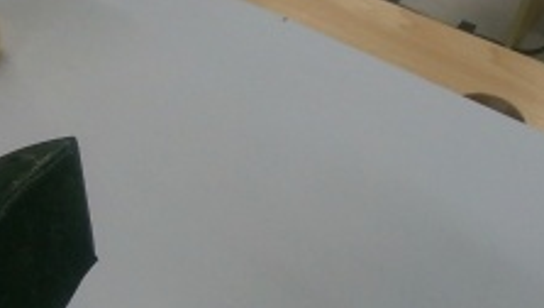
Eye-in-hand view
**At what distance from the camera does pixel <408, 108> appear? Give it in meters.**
It's roughly 0.319 m from the lens.

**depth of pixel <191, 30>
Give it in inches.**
14.6 in, roughly.

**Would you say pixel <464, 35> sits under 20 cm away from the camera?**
No

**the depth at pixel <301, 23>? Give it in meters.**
It's about 0.415 m away.

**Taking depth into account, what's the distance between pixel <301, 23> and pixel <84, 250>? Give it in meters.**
Close to 0.351 m.

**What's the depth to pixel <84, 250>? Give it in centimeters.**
Close to 8.9 cm.

